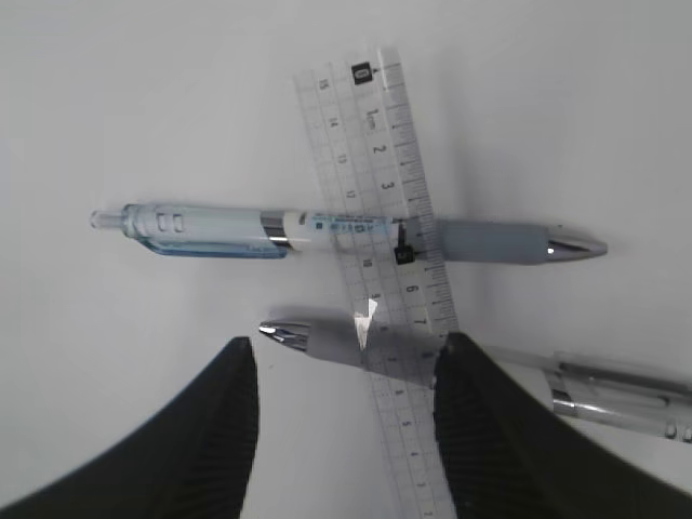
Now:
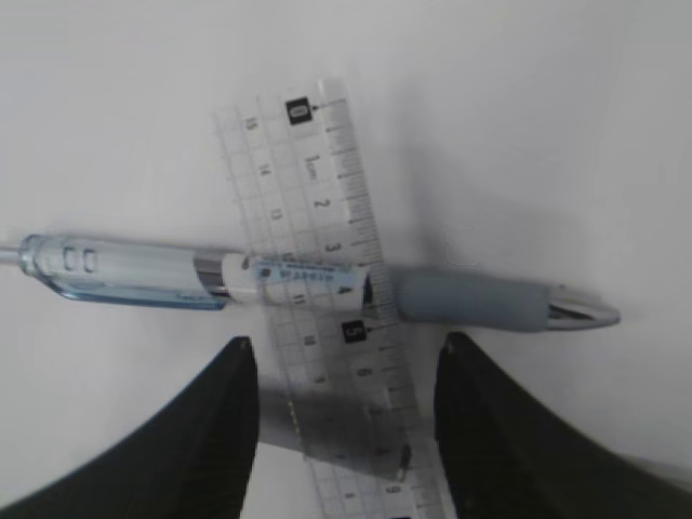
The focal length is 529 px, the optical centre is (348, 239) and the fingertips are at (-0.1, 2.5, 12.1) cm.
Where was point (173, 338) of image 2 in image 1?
[244, 285]
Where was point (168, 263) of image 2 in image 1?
[239, 221]
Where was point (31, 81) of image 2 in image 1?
[130, 73]
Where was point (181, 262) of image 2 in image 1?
[250, 220]
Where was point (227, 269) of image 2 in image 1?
[287, 225]
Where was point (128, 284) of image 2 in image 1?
[207, 241]
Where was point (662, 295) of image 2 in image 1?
[642, 229]
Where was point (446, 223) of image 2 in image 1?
[479, 165]
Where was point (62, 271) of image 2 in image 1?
[156, 232]
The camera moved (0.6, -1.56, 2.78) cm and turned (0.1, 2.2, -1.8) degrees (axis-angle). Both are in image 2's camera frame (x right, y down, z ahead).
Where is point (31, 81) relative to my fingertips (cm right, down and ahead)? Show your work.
Same point in image 1: (130, 73)
Lens distortion: small
With the camera's turn undone = (130, 73) rotated by (-0.1, -2.2, 1.8) degrees = (111, 64)
Parallax in x = 111 − 31 = 80 px
Pixels from centre = 111 − 348 = -237 px
Depth = (focal length × move right − pixels from centre × move ahead) ÷ parallax = (529 × 0.6 − (-237) × 2.78) ÷ 80 = (317.4 − (-658.86)) ÷ 80 = 976.26 ÷ 80 = 12.2 cm
Right of the camera = (x − centre x) × depth ÷ focal length = (31 − 348) × 12.2 ÷ 529 = -7.3 cm
Down from the camera = (y − centre y) × depth ÷ focal length = (81 − 239) × 12.2 ÷ 529 = -3.6 cm
From the fingertips = (right, down, depth) − fingertips = (-7.3, -3.6, 12.2) − (-0.1, 2.5, 12.1) = (-7.2, -6.1, 0.1) cm
If I closed now, would that point be between the fingertips? no
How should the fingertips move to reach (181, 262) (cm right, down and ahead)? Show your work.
Same point in image 1: (250, 220)
Lens distortion: small
With the camera's turn undone = (250, 220) rotated by (-0.1, -2.2, 1.8) degrees = (229, 217)
Parallax in x = 229 − 181 = 48 px
Pixels from centre = 229 − 348 = -119 px
Depth = (focal length × move right − pixels from centre × move ahead) ÷ parallax = (529 × 0.6 − (-119) × 2.78) ÷ 48 = (317.4 − (-330.82)) ÷ 48 = 648.22 ÷ 48 = 13.5 cm
Right of the camera = (x − centre x) × depth ÷ focal length = (181 − 348) × 13.5 ÷ 529 = -4.3 cm
Down from the camera = (y − centre y) × depth ÷ focal length = (262 − 239) × 13.5 ÷ 529 = 0.6 cm
From the fingertips = (right, down, depth) − fingertips = (-4.3, 0.6, 13.5) − (-0.1, 2.5, 12.1) = (-4.2, -1.9, 1.4) cm
If I closed now, would that point be between the fingertips? no
